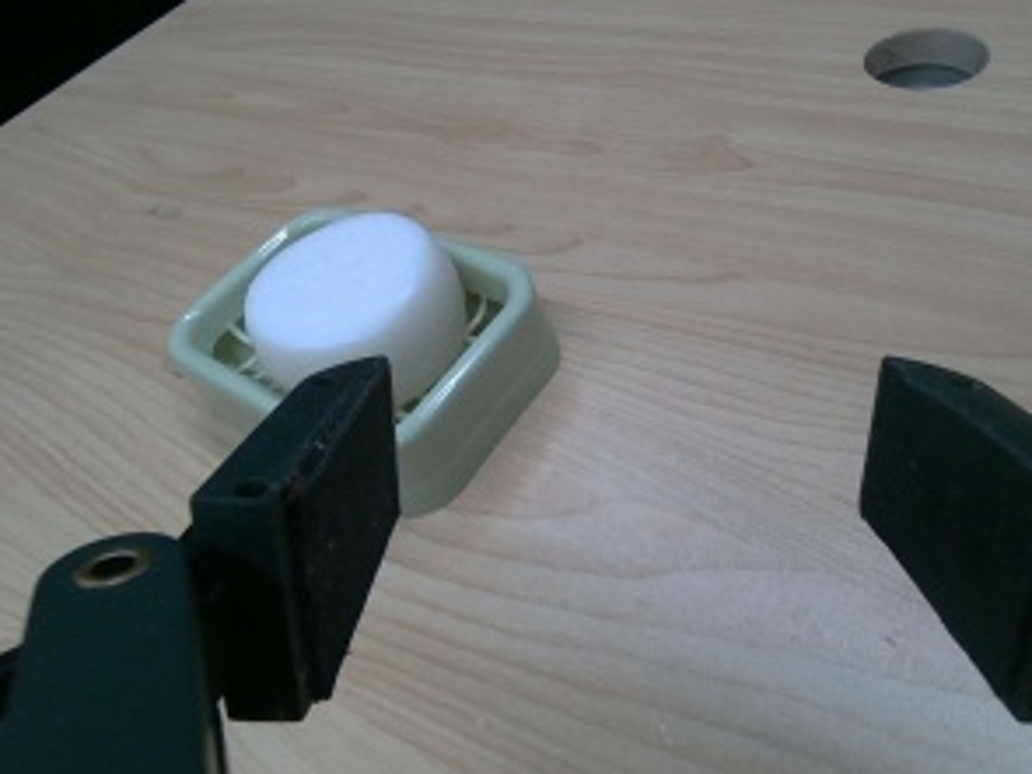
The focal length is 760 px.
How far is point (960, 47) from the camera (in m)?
0.337
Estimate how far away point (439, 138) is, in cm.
37.5
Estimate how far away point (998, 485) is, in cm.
7.7
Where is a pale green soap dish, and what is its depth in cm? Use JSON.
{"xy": [453, 425], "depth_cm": 22.3}
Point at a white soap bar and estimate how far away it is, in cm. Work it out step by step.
Pixel: (355, 292)
Opposite edges: (246, 309), (463, 309)
Span in the image = 463 − 246 = 217 px
True span ≈ 6.6 cm
Depth = focal length × true span ÷ span in the image = 760 × 6.6 ÷ 217 = 23.1 cm
